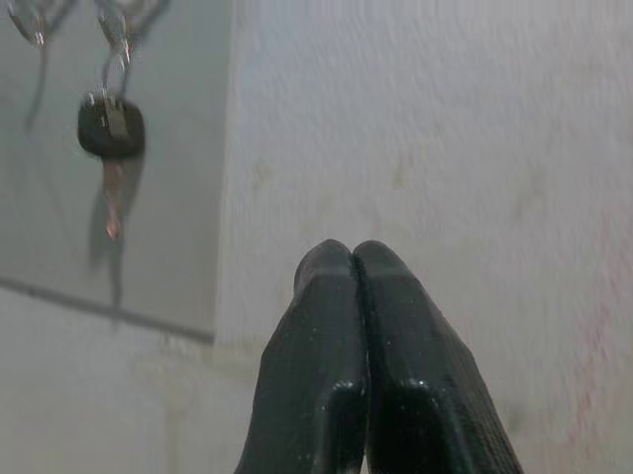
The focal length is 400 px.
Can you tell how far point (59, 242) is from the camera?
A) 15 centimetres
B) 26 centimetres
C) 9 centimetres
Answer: B)
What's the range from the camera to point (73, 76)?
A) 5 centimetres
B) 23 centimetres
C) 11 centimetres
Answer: B)
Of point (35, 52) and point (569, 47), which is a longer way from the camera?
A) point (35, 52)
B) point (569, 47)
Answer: A)
